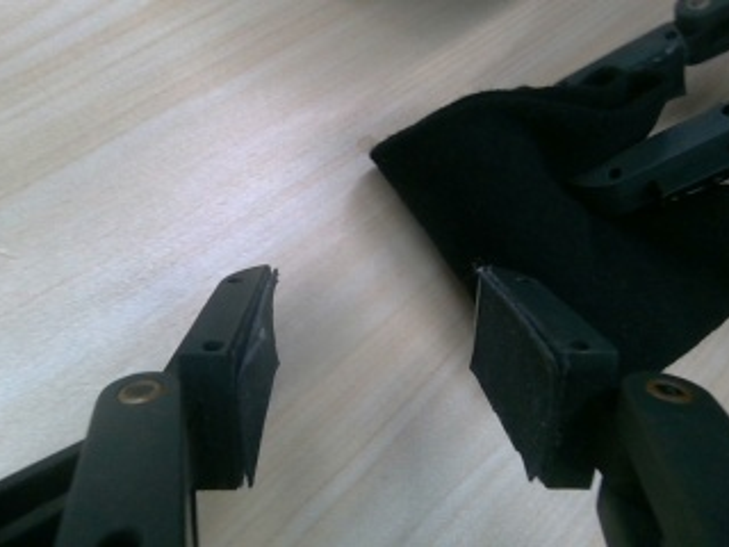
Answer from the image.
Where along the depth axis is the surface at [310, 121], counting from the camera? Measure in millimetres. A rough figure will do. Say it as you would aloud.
one hundred forty-eight millimetres
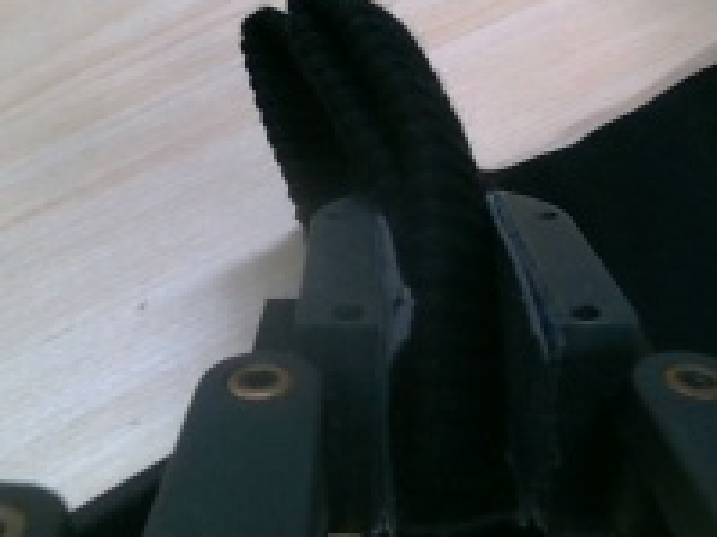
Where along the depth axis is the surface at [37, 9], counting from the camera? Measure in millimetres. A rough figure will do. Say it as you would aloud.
one hundred ninety-one millimetres
